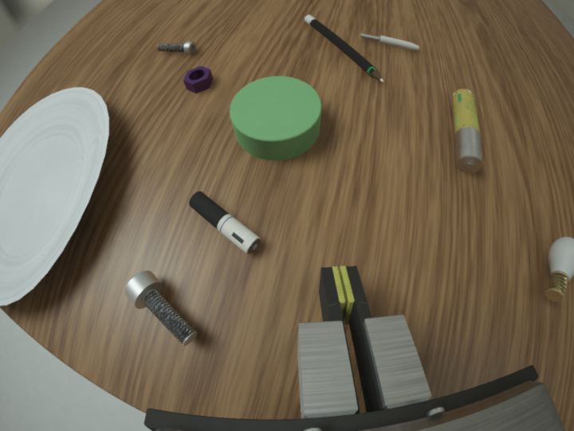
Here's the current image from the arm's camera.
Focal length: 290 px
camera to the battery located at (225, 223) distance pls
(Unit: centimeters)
Approximately 14.2 cm.
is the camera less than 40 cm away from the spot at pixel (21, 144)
Yes.
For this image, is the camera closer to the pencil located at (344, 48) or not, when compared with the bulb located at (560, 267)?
No.
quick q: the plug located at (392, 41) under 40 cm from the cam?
Yes.
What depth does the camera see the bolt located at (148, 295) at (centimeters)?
Approximately 12.5 cm.
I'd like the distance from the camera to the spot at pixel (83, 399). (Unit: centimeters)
Approximately 68.0 cm.
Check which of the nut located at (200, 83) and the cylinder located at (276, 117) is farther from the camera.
The nut.
